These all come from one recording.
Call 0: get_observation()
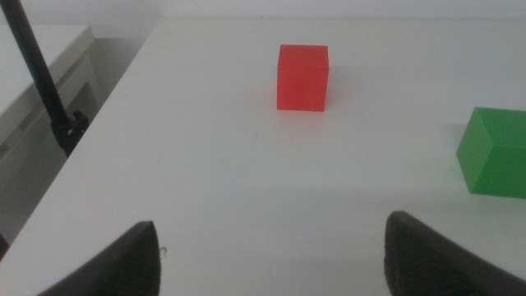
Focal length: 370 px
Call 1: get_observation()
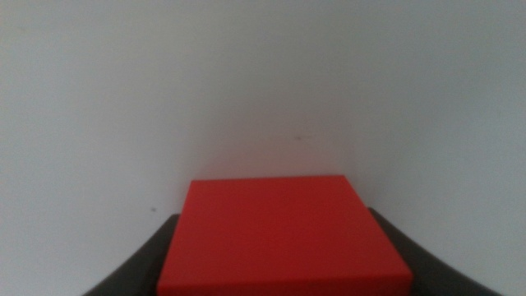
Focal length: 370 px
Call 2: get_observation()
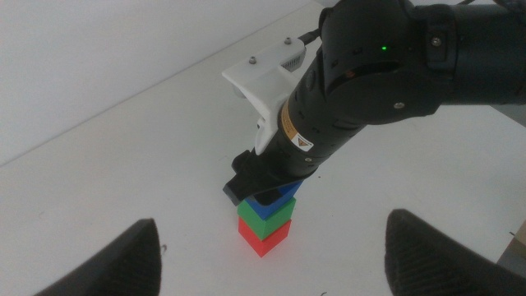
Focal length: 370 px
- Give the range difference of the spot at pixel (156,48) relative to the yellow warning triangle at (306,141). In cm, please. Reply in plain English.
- It's 38.2 centimeters farther away.
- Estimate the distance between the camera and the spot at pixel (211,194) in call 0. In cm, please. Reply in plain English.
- Estimated at 30.6 centimeters.
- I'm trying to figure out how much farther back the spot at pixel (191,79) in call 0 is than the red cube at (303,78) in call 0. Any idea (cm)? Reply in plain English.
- The spot at pixel (191,79) in call 0 is 8.3 centimeters farther back.
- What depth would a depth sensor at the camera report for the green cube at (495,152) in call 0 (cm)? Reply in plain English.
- 27.5 centimeters.
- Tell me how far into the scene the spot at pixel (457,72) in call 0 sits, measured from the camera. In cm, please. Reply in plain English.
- Around 45.3 centimeters.
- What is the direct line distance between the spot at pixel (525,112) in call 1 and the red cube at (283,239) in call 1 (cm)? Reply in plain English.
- Roughly 9.6 centimeters.
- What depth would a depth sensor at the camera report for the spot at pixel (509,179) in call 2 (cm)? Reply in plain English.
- About 59.5 centimeters.
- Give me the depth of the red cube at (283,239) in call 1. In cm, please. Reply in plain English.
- About 9.3 centimeters.
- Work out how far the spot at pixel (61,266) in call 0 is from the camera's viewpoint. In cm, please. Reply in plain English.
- Looks like 25.8 centimeters.
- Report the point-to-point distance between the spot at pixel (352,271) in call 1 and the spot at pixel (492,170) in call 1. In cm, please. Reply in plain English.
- roughly 8.0 centimeters
